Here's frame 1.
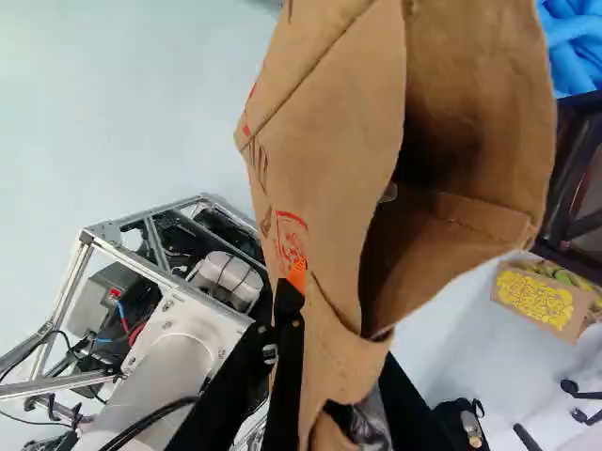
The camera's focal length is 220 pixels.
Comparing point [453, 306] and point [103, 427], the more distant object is point [453, 306].
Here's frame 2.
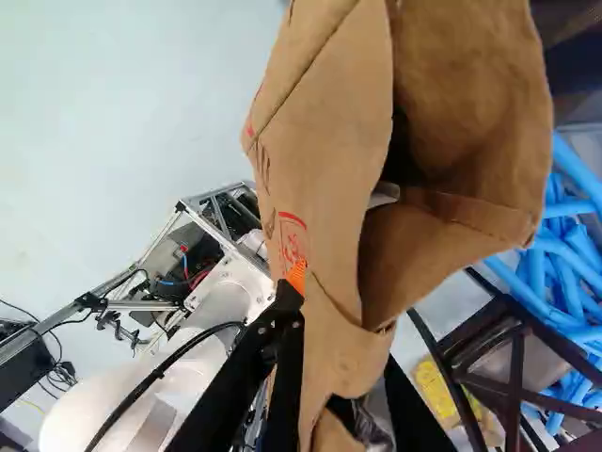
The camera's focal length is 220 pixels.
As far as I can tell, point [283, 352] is 11 cm from the camera.
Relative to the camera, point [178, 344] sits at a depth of 42 cm.
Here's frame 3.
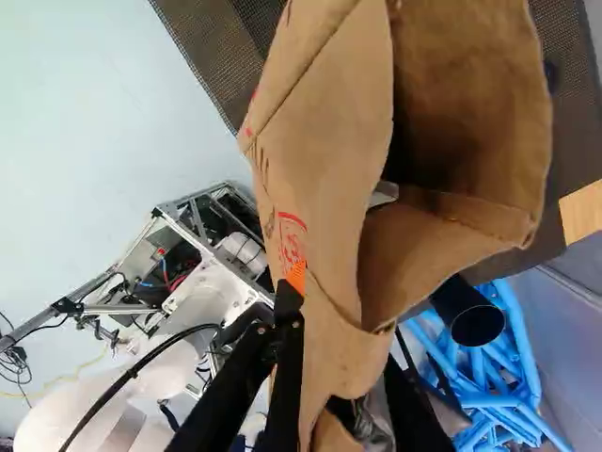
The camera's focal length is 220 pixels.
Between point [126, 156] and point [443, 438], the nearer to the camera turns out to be point [443, 438].
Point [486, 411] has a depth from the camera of 127 cm.
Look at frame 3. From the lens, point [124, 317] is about 74 cm away.
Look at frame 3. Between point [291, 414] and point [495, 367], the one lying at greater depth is point [495, 367].
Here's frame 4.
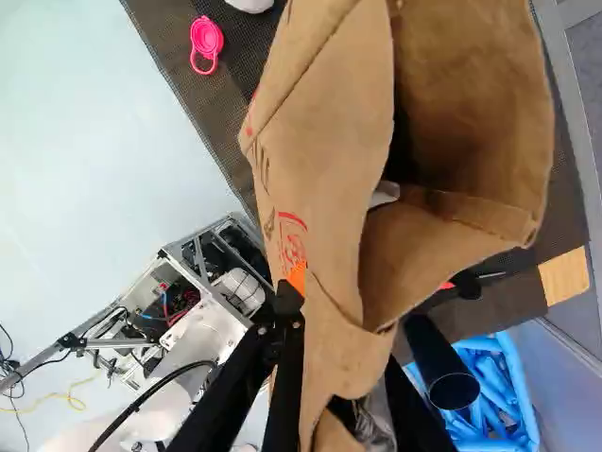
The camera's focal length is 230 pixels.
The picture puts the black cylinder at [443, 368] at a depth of 37 cm.
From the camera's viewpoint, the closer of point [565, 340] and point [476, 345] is point [565, 340].
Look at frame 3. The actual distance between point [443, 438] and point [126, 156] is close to 141 cm.
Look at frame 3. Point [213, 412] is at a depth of 9 cm.
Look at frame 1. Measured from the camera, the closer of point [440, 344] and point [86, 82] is point [86, 82].
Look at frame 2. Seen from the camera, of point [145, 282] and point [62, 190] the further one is point [62, 190].
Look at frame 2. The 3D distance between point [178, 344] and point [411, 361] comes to 148 cm.
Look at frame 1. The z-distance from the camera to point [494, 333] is 121 cm.
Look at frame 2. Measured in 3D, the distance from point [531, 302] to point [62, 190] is 238 cm.
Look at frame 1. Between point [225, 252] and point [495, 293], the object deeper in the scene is point [495, 293].
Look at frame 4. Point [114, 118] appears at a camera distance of 110 cm.
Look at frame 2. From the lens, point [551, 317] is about 101 cm away.
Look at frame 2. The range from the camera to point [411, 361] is 143 cm.
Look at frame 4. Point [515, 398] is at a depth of 108 cm.
